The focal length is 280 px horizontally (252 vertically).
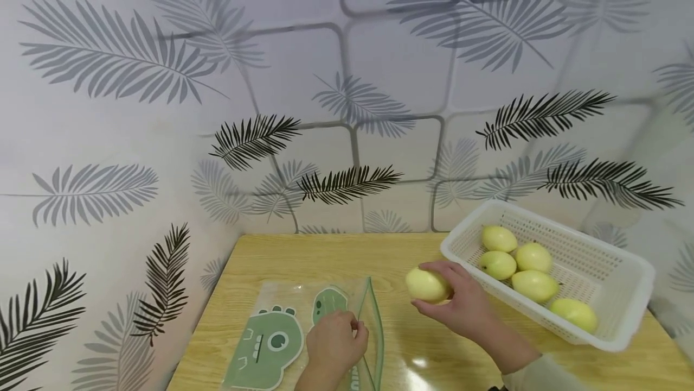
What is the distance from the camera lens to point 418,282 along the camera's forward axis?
48.6 cm

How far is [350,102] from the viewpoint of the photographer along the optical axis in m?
0.559

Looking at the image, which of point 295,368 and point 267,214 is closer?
point 295,368

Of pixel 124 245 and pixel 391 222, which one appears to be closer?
pixel 124 245

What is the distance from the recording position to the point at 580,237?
2.110 ft

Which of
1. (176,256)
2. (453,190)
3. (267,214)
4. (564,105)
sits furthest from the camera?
(267,214)

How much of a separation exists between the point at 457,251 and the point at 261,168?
52.3cm

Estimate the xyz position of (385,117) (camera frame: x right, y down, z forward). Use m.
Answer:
(0.083, -0.181, 0.580)

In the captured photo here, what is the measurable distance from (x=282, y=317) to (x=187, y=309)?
0.213m

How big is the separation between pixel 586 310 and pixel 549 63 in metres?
0.506

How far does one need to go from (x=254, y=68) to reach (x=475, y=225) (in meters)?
0.652

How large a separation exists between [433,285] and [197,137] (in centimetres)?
58.3

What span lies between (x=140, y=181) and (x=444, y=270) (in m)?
0.574

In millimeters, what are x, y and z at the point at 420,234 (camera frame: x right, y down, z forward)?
(218, 123, 817)

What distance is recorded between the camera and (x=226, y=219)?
2.618 ft

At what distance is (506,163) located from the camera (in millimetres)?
663

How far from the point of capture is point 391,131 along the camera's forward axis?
1.988ft

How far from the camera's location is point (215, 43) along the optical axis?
1.577ft

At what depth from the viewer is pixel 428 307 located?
1.496 ft

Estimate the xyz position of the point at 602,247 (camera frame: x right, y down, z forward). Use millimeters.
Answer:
(566, 125, 617)

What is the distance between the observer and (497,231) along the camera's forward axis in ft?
2.352

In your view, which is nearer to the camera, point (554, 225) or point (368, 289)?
point (368, 289)

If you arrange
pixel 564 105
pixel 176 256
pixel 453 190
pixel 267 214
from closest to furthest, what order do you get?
pixel 564 105 → pixel 176 256 → pixel 453 190 → pixel 267 214
